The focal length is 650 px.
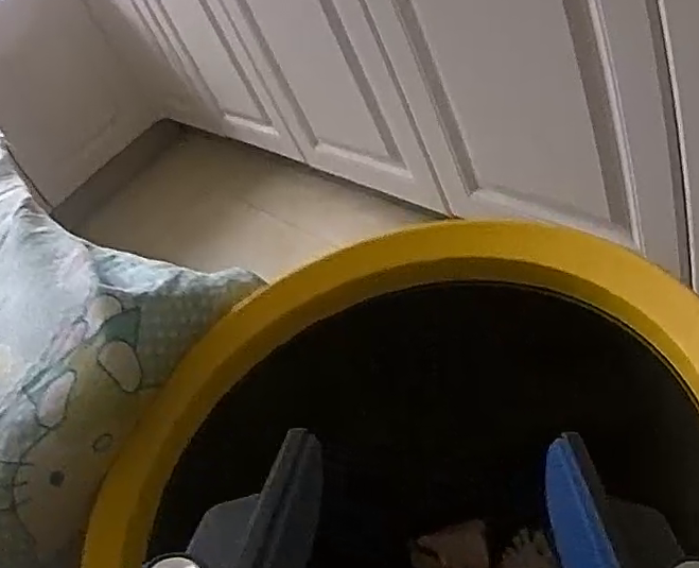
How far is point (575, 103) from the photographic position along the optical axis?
61.2 centimetres

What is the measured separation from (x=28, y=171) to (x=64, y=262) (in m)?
1.565

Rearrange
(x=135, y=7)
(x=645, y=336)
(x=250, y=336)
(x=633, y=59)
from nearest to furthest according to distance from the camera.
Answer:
(x=645, y=336), (x=250, y=336), (x=633, y=59), (x=135, y=7)

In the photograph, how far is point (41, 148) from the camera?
168.2cm

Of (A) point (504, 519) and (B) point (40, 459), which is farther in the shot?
(A) point (504, 519)

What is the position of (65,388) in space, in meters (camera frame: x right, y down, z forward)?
(-0.128, 0.045, 0.268)

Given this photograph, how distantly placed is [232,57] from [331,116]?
0.280 metres

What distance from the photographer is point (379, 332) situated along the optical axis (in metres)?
0.320

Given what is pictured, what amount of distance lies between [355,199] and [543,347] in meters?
1.020

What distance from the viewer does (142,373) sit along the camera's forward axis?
0.284 m

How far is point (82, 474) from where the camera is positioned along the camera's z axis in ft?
0.859

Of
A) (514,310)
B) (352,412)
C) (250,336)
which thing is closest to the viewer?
(514,310)

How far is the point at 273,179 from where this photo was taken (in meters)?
1.469

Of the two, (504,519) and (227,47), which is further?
(227,47)

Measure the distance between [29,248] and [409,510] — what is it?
0.927 ft

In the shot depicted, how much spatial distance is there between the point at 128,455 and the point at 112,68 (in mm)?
1716

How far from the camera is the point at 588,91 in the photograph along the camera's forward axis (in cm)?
58.8

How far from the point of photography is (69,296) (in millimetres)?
310

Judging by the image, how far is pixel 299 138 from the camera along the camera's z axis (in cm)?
121.8

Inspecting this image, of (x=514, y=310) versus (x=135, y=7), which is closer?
(x=514, y=310)

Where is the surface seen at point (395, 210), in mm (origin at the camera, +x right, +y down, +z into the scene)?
(84, -136, 1201)

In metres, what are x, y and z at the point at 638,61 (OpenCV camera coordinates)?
(0.250, -0.199, 0.511)

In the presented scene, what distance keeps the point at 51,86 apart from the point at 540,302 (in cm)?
174.3
